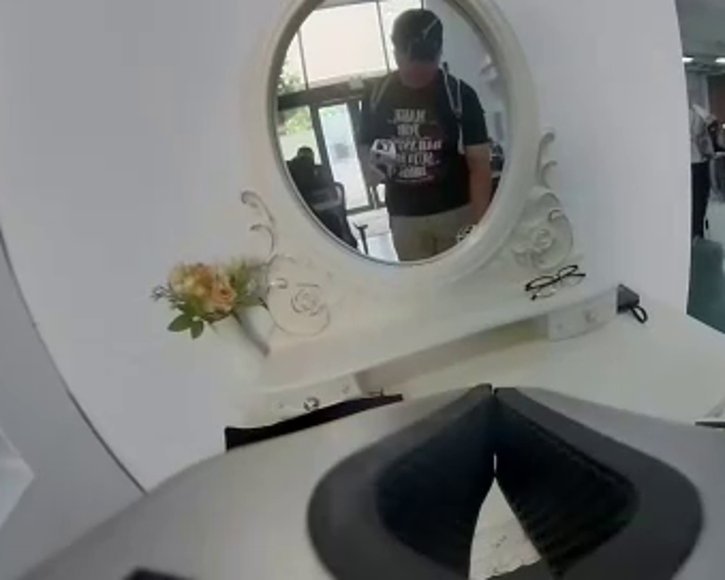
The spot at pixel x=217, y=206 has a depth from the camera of fifty-nine centimetres.
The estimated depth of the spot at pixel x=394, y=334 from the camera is sixty-three centimetres.
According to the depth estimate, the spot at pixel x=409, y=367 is sixty-three centimetres from the camera.
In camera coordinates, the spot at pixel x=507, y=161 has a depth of fifty-five centimetres.
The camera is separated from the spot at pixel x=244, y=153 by fifty-six centimetres.
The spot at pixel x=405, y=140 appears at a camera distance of fifty-six centimetres.
